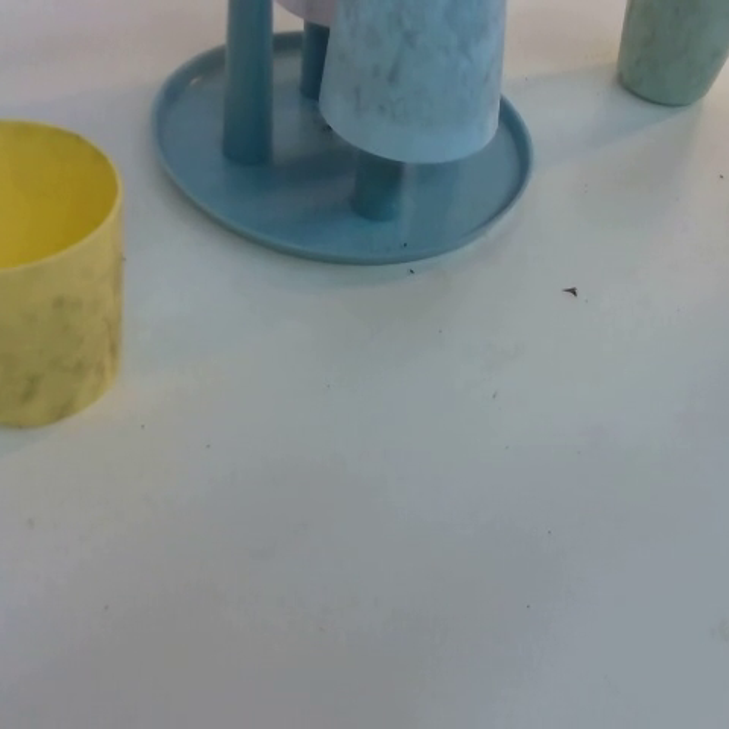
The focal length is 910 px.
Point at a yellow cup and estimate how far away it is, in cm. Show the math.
Pixel: (56, 186)
Edges: (58, 129), (58, 419)
Apparent size = 419 - 129 = 290 px
Real size ≈ 10.1 cm
Depth = focal length · real size / apparent size = 910 · 10.1 / 290 = 31.7 cm
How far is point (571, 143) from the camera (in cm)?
51.7
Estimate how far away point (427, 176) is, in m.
0.468
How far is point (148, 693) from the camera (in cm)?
27.4
